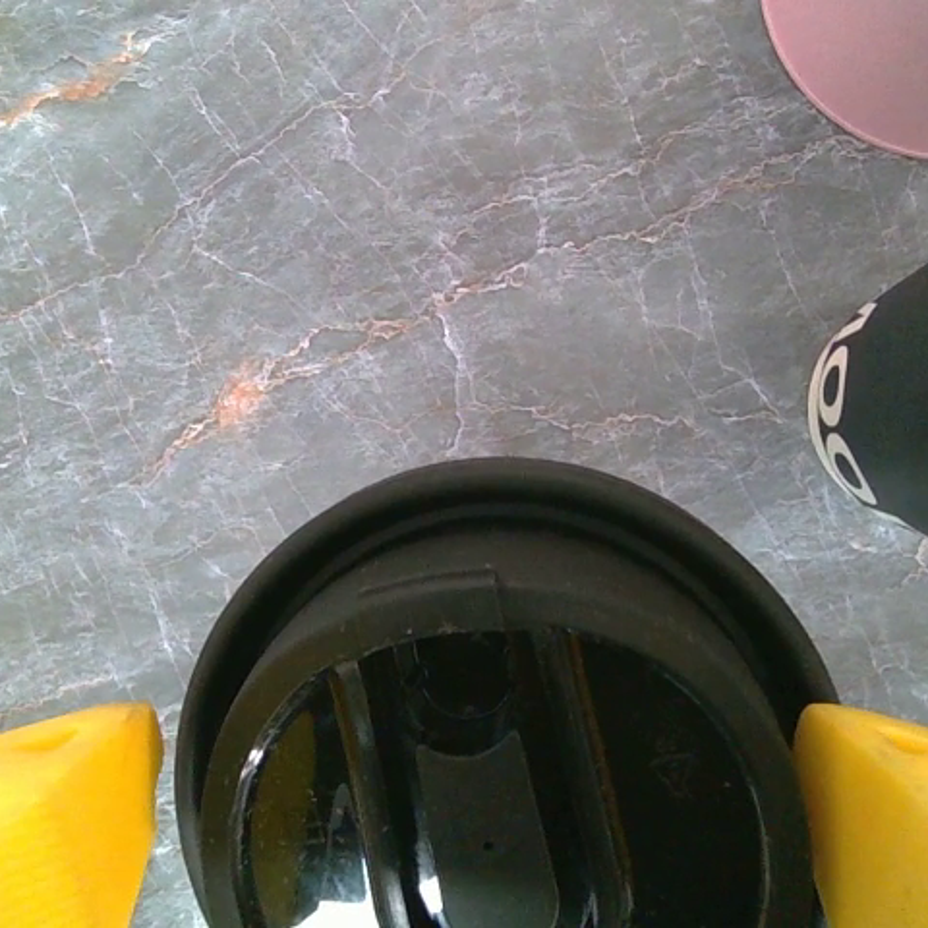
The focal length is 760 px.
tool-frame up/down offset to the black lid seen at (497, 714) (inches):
up by 0.2
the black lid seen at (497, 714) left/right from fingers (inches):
right by 0.1
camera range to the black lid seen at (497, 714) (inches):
3.5
